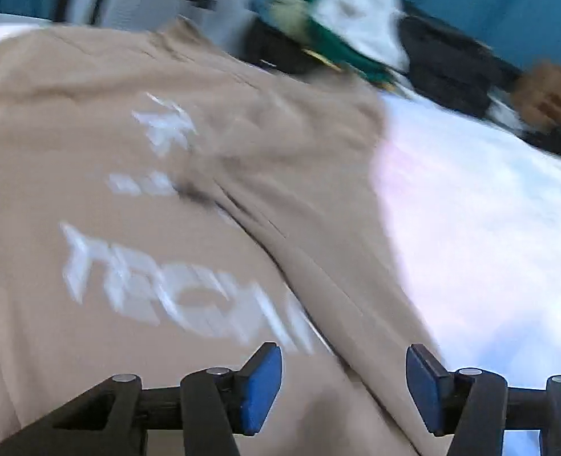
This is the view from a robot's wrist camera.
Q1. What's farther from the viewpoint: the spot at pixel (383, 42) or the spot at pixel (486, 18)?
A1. The spot at pixel (486, 18)

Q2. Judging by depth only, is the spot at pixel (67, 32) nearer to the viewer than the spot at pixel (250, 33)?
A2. Yes

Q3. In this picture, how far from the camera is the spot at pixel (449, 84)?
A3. 106.2 cm

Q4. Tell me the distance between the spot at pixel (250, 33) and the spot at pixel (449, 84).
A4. 56.9 cm

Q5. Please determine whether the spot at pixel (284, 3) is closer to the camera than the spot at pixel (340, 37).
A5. No

